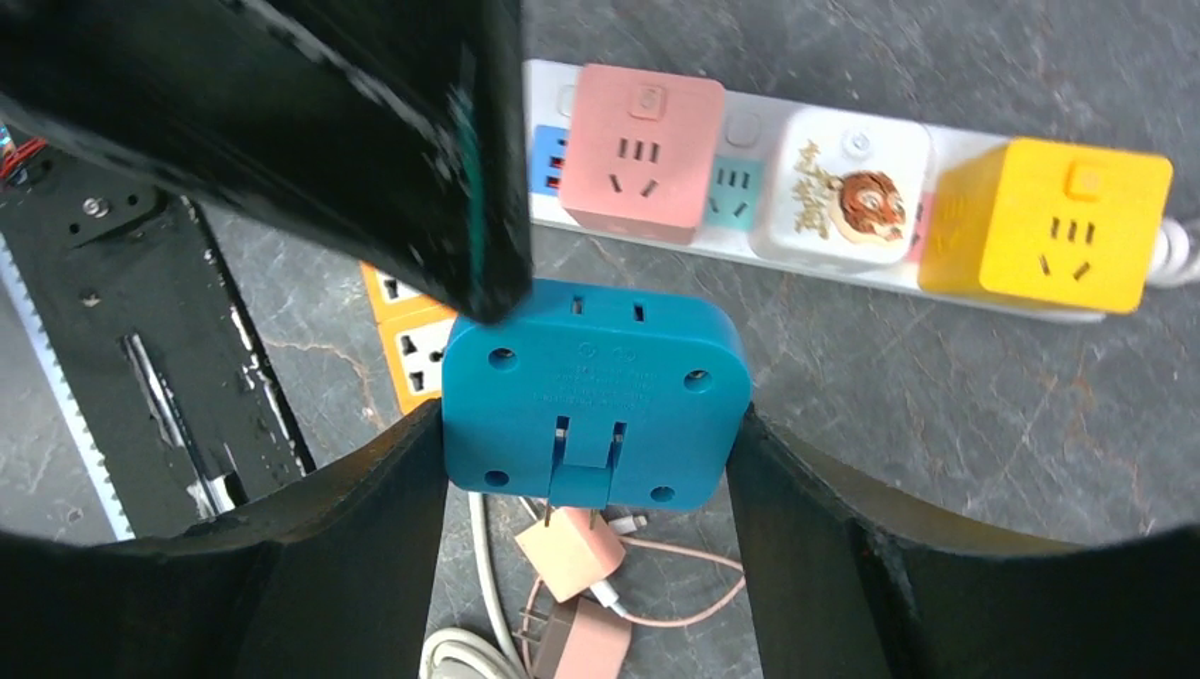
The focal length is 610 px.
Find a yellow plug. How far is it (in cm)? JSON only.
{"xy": [1047, 208], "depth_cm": 23.0}
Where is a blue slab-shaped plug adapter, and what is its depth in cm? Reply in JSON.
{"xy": [597, 389], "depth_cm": 12.7}
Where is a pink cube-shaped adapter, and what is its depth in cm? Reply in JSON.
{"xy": [643, 113], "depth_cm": 24.1}
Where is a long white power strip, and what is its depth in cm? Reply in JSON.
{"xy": [760, 112], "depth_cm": 29.6}
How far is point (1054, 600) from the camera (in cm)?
4.6
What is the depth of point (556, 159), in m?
0.30
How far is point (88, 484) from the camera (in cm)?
36.5
